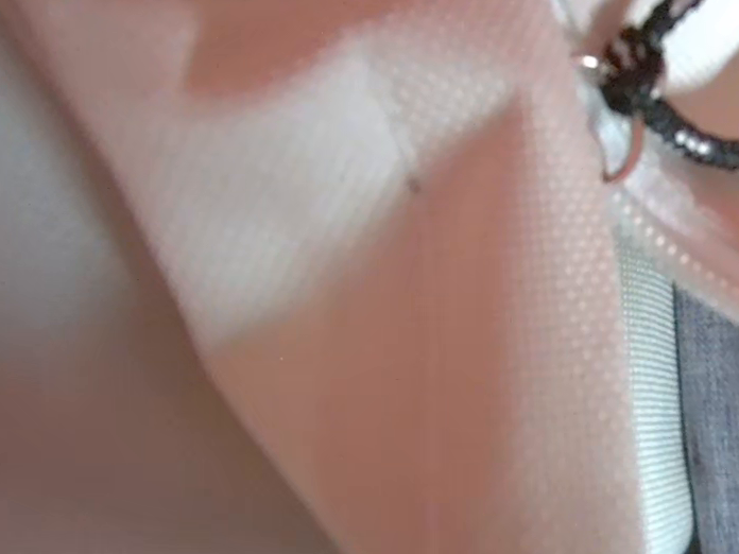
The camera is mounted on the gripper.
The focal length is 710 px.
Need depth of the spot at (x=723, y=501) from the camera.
0.127 m from the camera.

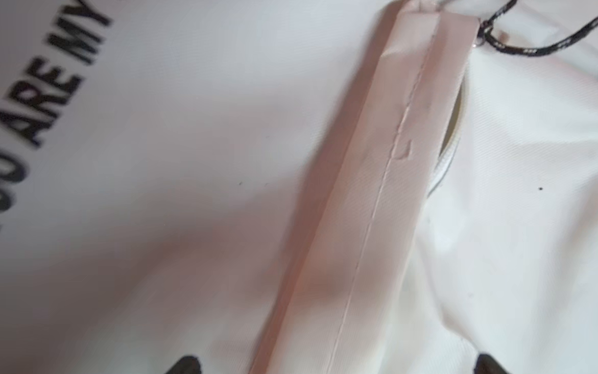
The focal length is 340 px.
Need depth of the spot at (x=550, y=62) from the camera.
0.164 m from the camera.

